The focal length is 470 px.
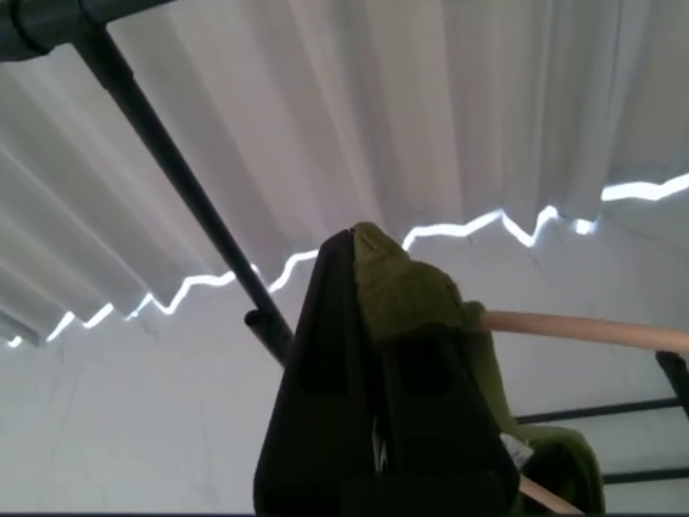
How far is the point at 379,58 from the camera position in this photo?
1019 millimetres

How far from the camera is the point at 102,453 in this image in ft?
4.338

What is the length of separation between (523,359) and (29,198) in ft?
4.506

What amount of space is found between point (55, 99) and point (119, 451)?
3.191 ft

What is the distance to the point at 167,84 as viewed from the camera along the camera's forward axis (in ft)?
3.327

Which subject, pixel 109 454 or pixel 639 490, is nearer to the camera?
pixel 639 490

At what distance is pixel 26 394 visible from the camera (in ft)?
4.931

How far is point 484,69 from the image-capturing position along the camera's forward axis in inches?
41.29

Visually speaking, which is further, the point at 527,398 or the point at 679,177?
the point at 679,177

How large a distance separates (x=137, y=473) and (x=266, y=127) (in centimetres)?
101.2

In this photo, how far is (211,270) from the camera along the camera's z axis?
1562 mm

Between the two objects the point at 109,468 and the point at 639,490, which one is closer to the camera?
the point at 639,490

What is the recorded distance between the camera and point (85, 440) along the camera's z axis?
135.8 cm

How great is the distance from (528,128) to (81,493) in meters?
1.544

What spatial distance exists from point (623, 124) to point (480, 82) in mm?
373

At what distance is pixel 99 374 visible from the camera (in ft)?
4.866

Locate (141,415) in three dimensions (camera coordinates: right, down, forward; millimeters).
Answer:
(-611, 475, 1364)

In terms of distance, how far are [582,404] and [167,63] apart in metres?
1.216

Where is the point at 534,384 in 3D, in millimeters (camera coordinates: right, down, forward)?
(466, 308, 1167)

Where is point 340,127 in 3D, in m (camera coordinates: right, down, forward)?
(-0.009, -0.320, 1.137)

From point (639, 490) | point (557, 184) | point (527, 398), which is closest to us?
point (639, 490)

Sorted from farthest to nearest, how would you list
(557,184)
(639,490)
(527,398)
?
(557,184), (527,398), (639,490)

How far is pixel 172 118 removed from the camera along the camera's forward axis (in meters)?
1.065
